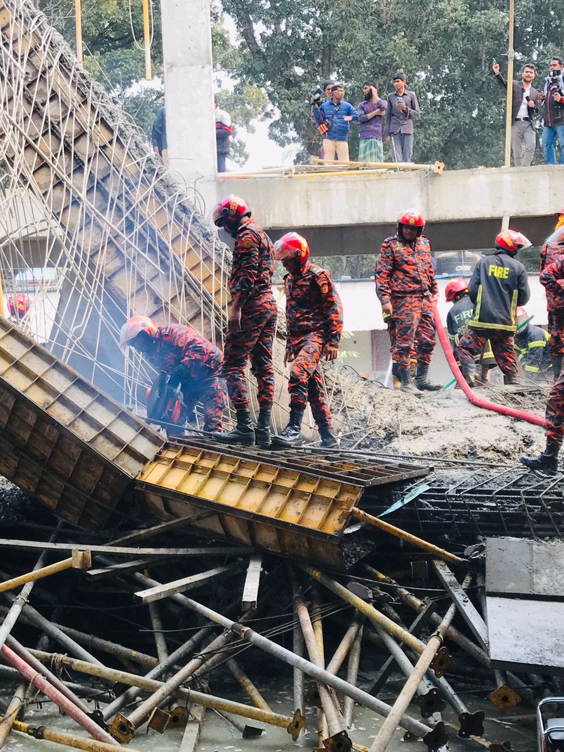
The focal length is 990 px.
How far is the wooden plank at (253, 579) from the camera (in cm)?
582.4
